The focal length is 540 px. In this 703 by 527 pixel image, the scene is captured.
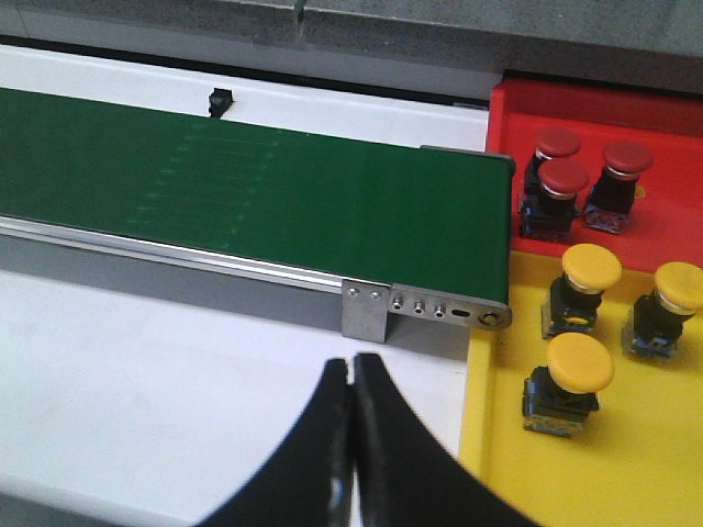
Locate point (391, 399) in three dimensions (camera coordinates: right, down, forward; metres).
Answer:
(0.007, 0.025, 0.092)

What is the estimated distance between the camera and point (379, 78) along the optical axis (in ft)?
2.05

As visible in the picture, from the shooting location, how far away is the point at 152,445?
0.36 metres

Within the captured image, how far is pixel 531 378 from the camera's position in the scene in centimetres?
35.9

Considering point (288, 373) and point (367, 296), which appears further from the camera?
point (288, 373)

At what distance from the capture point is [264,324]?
42.4cm

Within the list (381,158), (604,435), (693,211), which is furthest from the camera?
(693,211)

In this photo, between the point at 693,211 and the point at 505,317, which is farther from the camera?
the point at 693,211

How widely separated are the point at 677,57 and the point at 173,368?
0.53 m

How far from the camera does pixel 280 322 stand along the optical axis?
42.5 cm

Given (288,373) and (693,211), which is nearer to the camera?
(288,373)

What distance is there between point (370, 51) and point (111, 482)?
1.542 feet

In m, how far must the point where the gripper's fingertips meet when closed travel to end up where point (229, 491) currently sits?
0.27

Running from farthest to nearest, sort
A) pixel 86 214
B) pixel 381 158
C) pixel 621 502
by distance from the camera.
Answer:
1. pixel 381 158
2. pixel 86 214
3. pixel 621 502

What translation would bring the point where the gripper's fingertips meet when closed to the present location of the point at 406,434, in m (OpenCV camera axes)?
(0.006, -0.005, -0.035)

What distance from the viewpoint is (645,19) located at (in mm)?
557

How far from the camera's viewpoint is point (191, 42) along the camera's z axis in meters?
0.65

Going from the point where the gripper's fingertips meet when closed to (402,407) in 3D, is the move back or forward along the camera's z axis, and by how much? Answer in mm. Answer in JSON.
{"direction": "back", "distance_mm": 27}

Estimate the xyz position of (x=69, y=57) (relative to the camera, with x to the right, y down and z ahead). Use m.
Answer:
(-0.349, -0.242, 0.685)

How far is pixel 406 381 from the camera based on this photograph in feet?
1.28

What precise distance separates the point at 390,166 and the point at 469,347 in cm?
15.8

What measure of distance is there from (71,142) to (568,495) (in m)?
0.46

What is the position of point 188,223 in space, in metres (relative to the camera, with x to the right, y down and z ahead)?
(-0.117, -0.020, 0.398)

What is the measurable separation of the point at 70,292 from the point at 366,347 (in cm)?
24.6

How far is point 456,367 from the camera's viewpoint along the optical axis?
398mm

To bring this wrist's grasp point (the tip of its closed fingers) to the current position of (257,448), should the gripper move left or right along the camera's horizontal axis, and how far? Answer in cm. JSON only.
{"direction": "left", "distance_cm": 6.3}

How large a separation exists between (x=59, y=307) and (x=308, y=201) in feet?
0.71
